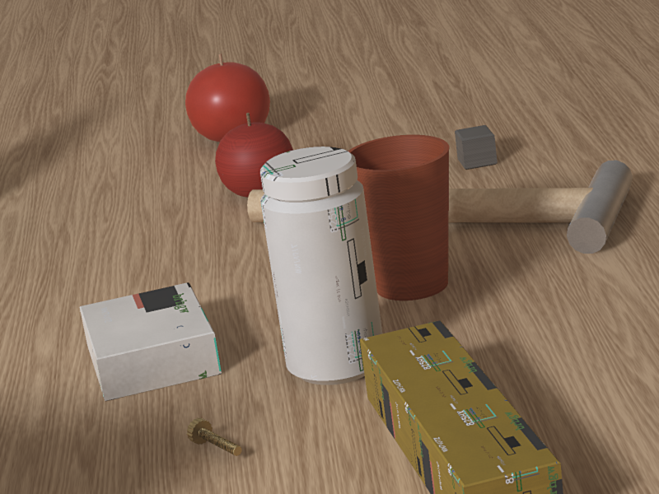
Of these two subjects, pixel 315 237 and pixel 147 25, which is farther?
pixel 147 25

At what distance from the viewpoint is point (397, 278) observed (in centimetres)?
108.9

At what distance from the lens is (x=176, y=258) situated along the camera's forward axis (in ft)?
3.996

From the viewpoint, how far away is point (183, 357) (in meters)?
1.019

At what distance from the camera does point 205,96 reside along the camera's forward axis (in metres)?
1.418

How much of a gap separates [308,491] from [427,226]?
0.816ft

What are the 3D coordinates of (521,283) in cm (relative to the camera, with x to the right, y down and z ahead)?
(12.7, 2.4, 109.7)

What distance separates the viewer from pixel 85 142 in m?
1.510

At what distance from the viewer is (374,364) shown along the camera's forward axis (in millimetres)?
933

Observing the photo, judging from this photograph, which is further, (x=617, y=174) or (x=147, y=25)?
(x=147, y=25)

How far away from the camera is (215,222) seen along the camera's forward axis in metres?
1.277

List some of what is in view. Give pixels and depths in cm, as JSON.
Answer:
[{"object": "box", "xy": [150, 341], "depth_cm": 101.7}]

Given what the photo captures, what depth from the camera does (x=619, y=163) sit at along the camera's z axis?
1.209 metres

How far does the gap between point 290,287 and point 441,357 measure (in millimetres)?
106

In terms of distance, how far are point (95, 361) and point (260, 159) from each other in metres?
0.314

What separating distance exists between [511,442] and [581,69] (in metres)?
0.754

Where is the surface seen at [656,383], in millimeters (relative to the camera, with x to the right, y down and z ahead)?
(185, 77, 946)
